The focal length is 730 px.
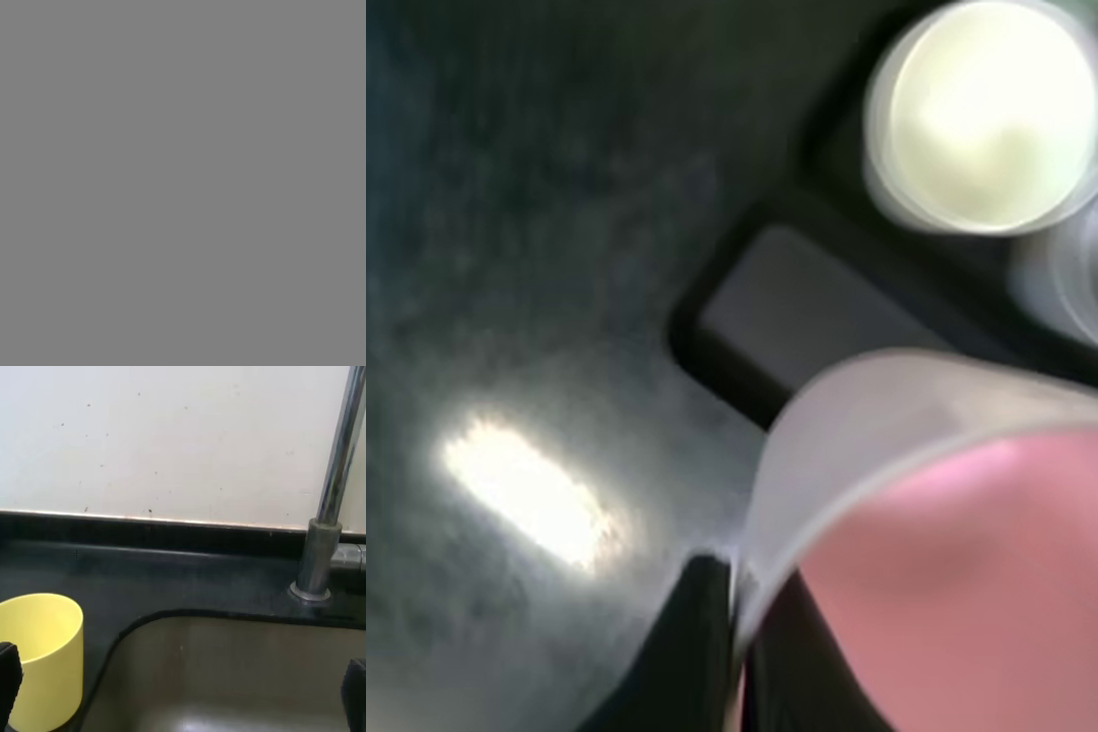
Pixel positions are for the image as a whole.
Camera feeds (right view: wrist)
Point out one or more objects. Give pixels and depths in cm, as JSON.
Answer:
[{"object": "tray", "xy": [816, 307], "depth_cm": 31.6}, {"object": "cream cup", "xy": [998, 105], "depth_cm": 23.9}]

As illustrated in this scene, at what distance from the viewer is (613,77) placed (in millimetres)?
311

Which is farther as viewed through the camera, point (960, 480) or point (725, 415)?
point (725, 415)

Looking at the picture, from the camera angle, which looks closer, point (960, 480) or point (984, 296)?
point (960, 480)

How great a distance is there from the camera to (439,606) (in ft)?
1.042

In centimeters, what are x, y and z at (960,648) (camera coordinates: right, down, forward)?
(4.3, 5.3, 13.8)

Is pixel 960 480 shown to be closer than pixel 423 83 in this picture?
Yes

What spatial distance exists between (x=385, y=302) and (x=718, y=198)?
0.154 meters

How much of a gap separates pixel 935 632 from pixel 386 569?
0.264 metres

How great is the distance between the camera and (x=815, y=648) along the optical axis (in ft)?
0.235

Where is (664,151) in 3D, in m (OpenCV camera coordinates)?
(-0.029, -0.093, 0.313)

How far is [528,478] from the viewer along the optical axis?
12.47 inches

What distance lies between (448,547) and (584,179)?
173 mm

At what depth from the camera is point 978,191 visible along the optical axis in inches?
9.40

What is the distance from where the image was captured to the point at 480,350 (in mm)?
315

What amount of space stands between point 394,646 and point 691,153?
0.840 feet

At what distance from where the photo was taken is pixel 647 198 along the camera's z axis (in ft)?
1.028

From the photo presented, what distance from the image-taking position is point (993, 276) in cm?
31.5
